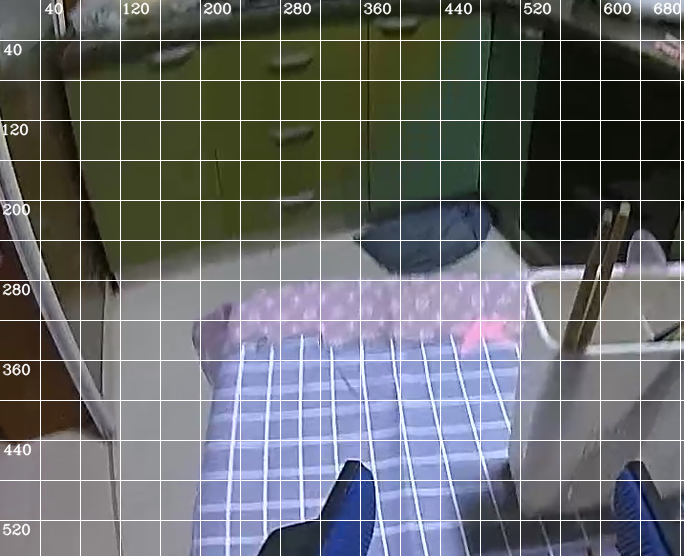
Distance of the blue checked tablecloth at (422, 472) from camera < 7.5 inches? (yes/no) No
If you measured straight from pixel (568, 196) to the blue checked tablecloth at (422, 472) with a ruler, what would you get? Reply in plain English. Estimated: 51.2 inches.
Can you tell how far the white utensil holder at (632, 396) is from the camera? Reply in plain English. Looks like 10.8 inches.
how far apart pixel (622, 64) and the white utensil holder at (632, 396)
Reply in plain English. About 44.9 inches, straight-line.
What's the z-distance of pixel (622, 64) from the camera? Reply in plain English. It's roughly 45.5 inches from the lens.
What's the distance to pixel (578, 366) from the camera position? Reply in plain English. It's about 10.2 inches away.
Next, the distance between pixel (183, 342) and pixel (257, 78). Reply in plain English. My estimate is 29.8 inches.
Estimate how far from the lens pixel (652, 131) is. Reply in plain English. Maybe 44.1 inches.
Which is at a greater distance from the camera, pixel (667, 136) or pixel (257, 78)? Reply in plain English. Pixel (257, 78), I'd say.
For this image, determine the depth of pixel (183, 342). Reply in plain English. The camera is 64.5 inches from pixel (183, 342).
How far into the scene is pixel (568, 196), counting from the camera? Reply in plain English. 59.5 inches.
